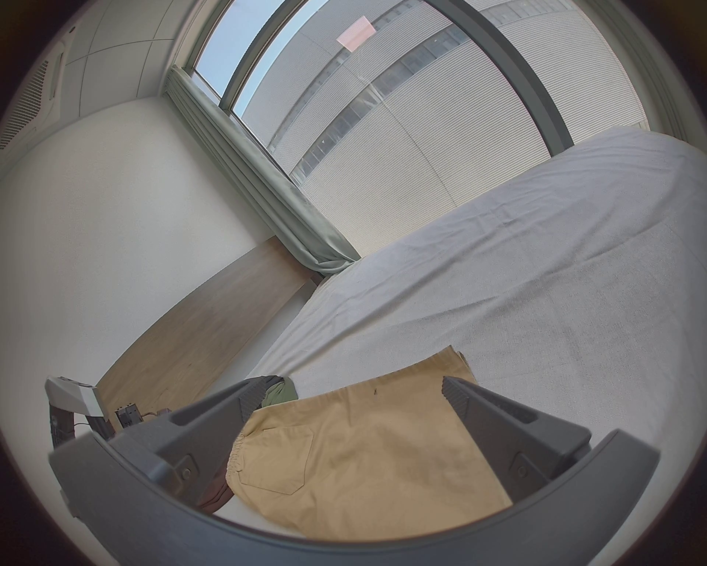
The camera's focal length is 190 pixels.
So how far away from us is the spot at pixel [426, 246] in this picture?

65.6 centimeters

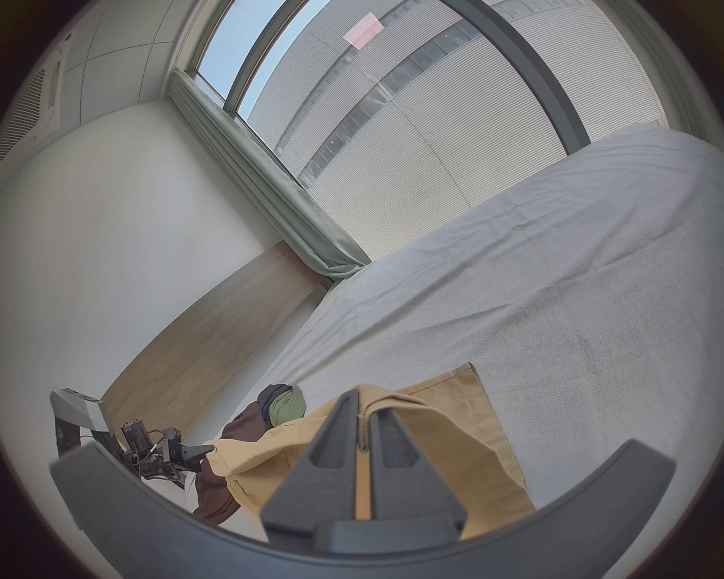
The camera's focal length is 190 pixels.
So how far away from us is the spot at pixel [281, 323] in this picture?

104.3 centimeters

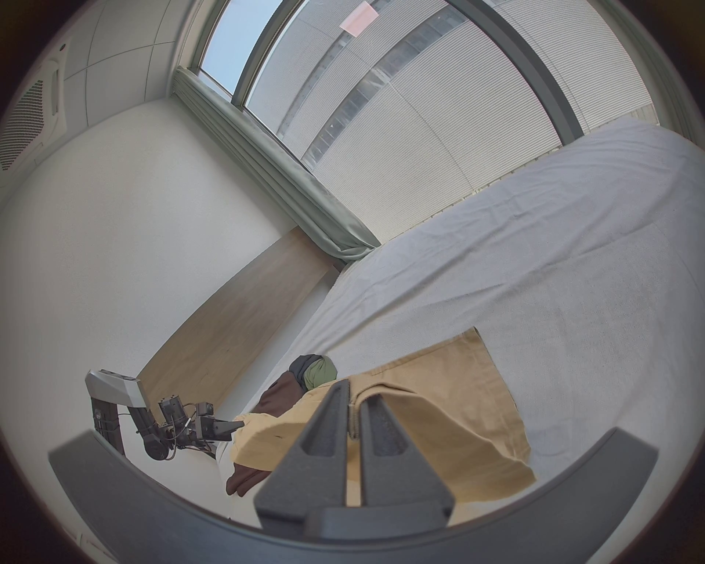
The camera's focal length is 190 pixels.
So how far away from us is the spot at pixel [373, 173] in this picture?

106.1 centimeters

